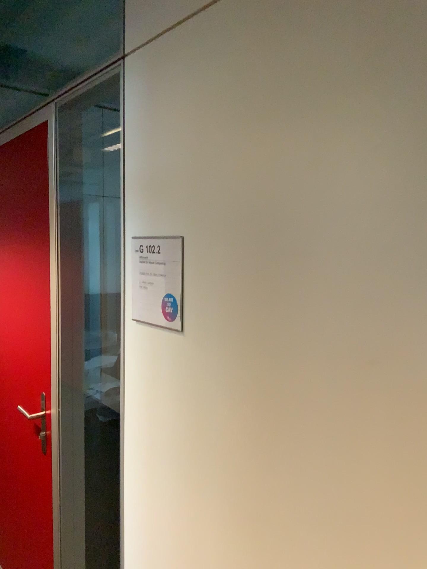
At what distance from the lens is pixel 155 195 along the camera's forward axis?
3.64 ft

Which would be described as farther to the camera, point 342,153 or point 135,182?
point 135,182

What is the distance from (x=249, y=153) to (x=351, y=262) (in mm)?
296

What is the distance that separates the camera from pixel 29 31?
3.01 meters

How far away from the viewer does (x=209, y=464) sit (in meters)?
0.99

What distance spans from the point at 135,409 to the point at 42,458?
0.84 metres

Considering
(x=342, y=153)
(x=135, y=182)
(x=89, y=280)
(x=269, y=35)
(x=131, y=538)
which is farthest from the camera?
(x=89, y=280)

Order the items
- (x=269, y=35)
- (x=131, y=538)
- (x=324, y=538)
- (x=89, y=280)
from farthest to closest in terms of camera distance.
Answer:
1. (x=89, y=280)
2. (x=131, y=538)
3. (x=269, y=35)
4. (x=324, y=538)

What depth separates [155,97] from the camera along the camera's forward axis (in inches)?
43.5

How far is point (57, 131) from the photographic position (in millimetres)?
1631

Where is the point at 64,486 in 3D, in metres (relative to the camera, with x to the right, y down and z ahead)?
(-0.52, 0.74, 1.68)

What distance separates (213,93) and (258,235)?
31cm

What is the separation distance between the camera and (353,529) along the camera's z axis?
2.34 feet

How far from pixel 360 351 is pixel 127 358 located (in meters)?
0.71

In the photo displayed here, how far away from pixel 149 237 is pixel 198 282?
21 centimetres

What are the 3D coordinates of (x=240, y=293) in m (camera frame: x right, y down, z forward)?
(0.05, 0.03, 0.90)

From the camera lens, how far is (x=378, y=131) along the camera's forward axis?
0.66 metres

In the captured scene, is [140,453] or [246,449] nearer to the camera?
[246,449]

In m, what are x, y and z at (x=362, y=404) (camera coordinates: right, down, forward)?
(0.22, 0.18, 0.69)

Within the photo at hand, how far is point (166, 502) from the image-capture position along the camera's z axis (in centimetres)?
112

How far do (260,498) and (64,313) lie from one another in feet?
3.34

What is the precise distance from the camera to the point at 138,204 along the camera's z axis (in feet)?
3.84

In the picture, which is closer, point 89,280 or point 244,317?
point 244,317
